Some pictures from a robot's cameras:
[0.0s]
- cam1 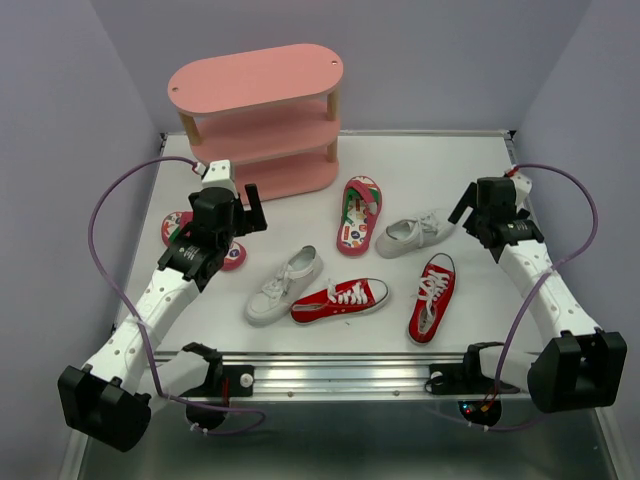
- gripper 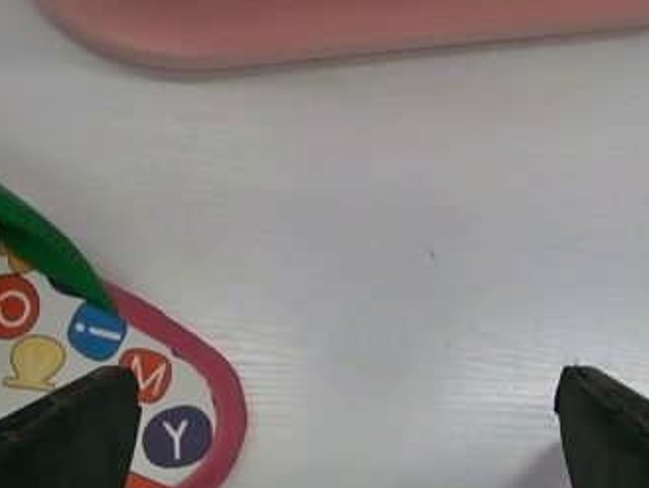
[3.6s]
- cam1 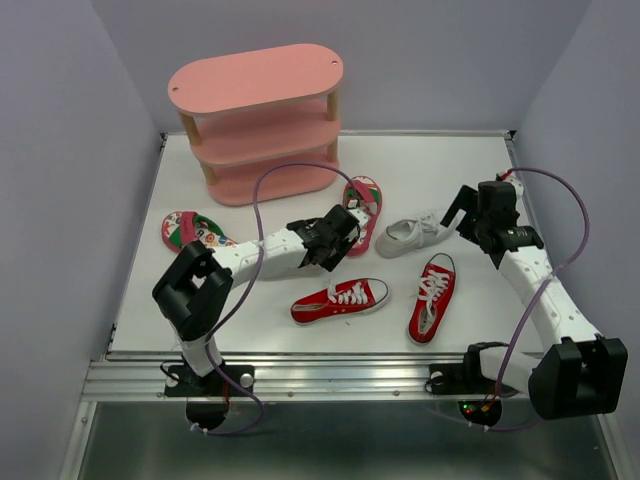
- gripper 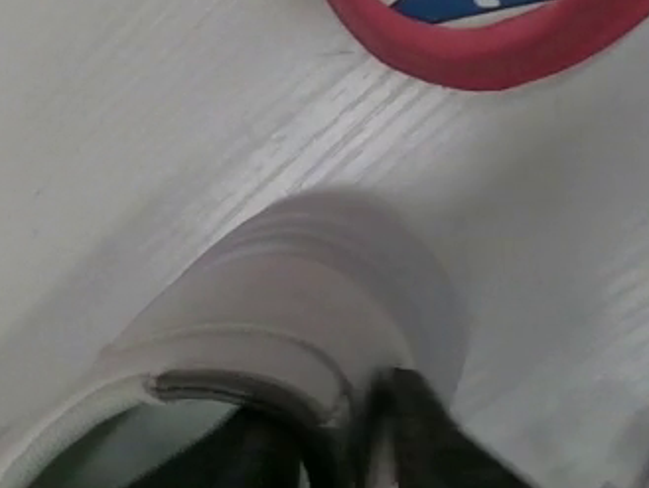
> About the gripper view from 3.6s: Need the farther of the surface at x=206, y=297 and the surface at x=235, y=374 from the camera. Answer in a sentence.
My answer is the surface at x=206, y=297.
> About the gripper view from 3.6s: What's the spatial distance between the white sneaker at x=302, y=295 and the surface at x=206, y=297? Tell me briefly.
roughly 0.8 inches
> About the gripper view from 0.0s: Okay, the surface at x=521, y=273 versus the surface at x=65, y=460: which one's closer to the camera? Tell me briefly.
Going with the surface at x=65, y=460.
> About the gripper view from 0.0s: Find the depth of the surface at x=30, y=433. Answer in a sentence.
Its depth is about 4.2 inches.
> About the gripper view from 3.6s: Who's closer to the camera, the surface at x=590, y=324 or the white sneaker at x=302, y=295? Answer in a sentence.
The white sneaker at x=302, y=295 is closest.
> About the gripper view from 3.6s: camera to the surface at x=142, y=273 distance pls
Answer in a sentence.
I'd estimate 8.3 inches.
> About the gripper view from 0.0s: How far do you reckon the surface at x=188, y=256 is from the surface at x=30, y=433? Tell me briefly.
Approximately 10.0 inches.
